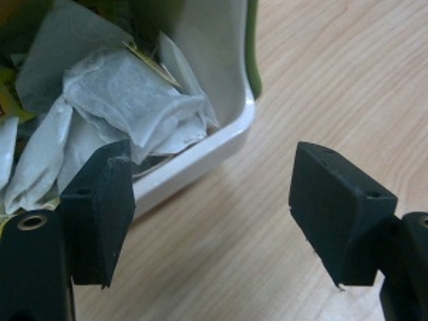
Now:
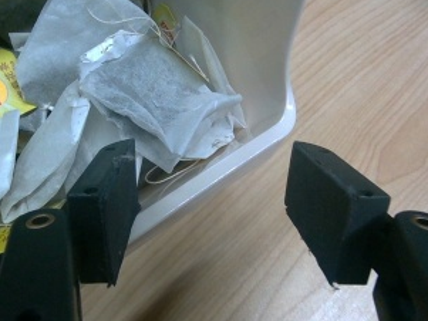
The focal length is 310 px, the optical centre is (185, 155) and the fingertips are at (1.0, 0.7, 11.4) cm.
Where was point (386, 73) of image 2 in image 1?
[410, 96]
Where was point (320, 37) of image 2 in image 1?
[339, 62]
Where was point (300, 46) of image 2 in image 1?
[318, 73]
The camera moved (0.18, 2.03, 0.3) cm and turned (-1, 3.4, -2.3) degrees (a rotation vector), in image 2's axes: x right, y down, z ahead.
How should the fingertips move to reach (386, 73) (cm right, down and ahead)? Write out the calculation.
Match in image 1: (410, 96)
Lens distortion: small
With the camera's turn undone = (410, 96) rotated by (1, -3.4, 2.3) degrees = (386, 101)
Parallax in y = 101 - 73 = 28 px
Pixels from centre = 101 - 155 = -54 px
Depth = (focal length * move down - pixels from centre * move ahead) / parallax = (310 * 2.03 - (-54) * 0.3) / 28 = (629.3 - (-16.2)) / 28 = 645.5 / 28 = 23.1 cm
Right of the camera: about 15.2 cm
Down from the camera: about -6.2 cm
From the fingertips = (right, down, depth) - fingertips = (15.2, -6.2, 23.1) - (1.0, 0.7, 11.4) = (14.2, -6.9, 11.7) cm
Between the fingers? no
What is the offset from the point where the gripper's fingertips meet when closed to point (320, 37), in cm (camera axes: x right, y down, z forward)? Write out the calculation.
Match in image 1: (339, 62)
Lens distortion: small
With the camera's turn undone = (339, 62) rotated by (1, -3.4, 2.3) degrees = (321, 64)
Parallax in y = 64 - 37 = 27 px
Pixels from centre = 64 - 155 = -91 px
Depth = (focal length * move down - pixels from centre * move ahead) / parallax = (310 * 2.03 - (-91) * 0.3) / 27 = (629.3 - (-27.3)) / 27 = 656.6 / 27 = 24.3 cm
Right of the camera = (x - centre x) * depth / focal length = (320 - 185) * 24.3 / 310 = 10.6 cm
Down from the camera = (y - centre y) * depth / focal length = (37 - 155) * 24.3 / 310 = -9.2 cm
From the fingertips = (right, down, depth) - fingertips = (10.6, -9.2, 24.3) - (1.0, 0.7, 11.4) = (9.6, -9.9, 12.9) cm
Between the fingers? no
